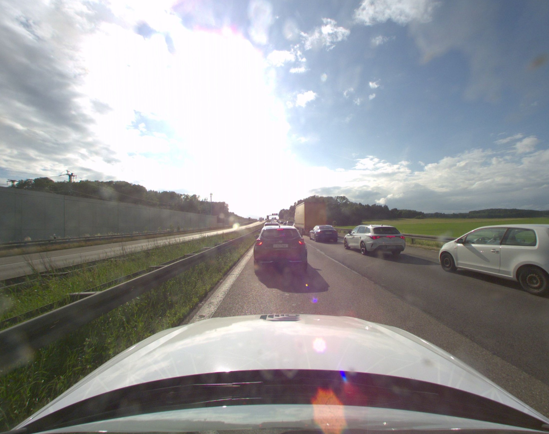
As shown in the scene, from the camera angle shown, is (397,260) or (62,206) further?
(62,206)

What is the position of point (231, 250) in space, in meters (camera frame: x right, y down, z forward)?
(-1.99, 1.54, 11.22)

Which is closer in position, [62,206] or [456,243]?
[456,243]

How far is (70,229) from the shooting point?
30.0 metres

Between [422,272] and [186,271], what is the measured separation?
262 inches

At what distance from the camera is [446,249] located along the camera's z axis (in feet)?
24.3

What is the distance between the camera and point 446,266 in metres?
7.43

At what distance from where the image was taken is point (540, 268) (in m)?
4.85

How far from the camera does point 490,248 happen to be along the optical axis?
598 cm

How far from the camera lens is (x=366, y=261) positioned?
363 inches

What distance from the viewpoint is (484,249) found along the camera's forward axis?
6164 mm

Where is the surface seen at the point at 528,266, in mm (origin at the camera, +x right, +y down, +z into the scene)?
(5403, 1046, 5101)

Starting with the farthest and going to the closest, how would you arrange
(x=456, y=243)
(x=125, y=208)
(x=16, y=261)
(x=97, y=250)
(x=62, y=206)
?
(x=125, y=208) → (x=62, y=206) → (x=97, y=250) → (x=16, y=261) → (x=456, y=243)

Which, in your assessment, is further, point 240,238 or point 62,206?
point 62,206

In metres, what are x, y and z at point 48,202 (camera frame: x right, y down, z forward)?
(-25.13, -1.53, 27.24)

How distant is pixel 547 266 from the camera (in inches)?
187

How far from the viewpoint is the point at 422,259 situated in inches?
383

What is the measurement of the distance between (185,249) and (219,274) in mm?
2022

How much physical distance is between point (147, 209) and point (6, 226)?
2602 centimetres

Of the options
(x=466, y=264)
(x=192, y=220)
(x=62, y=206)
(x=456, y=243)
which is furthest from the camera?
(x=192, y=220)

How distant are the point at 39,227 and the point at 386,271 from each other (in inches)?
1342

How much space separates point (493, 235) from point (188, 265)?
824 centimetres

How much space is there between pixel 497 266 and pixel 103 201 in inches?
1697
